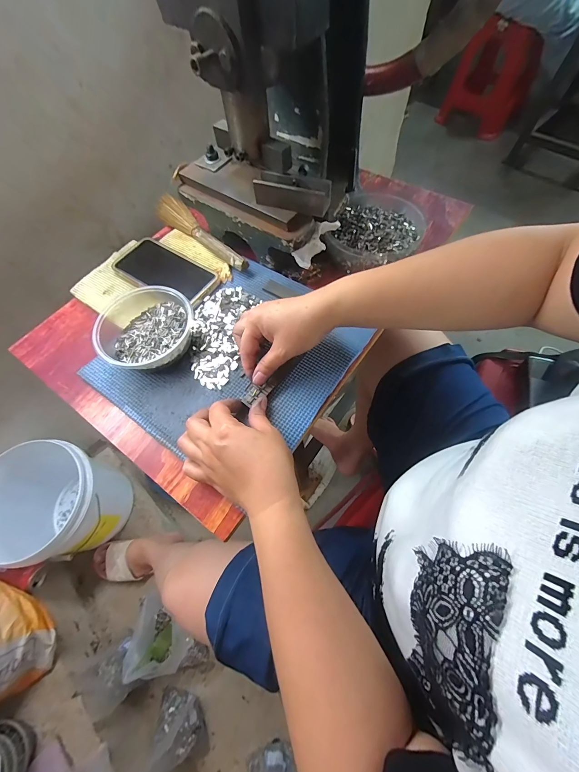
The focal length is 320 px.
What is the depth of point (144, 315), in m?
0.364
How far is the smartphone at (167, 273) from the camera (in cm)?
45.2
